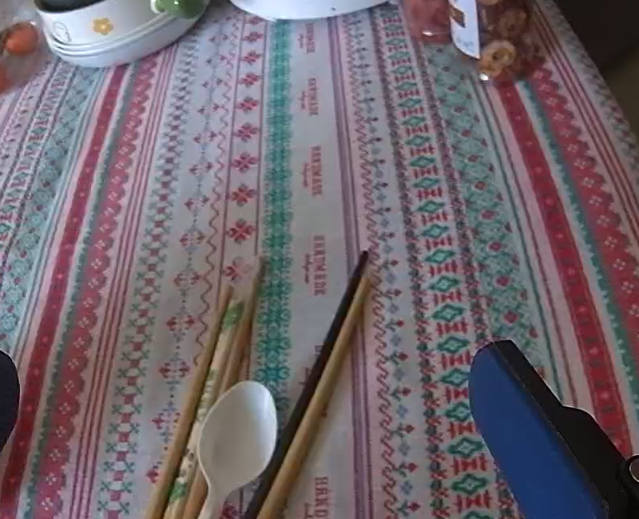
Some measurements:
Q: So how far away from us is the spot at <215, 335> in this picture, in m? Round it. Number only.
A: 0.32
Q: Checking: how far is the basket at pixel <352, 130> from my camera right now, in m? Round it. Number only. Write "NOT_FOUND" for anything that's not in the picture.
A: NOT_FOUND
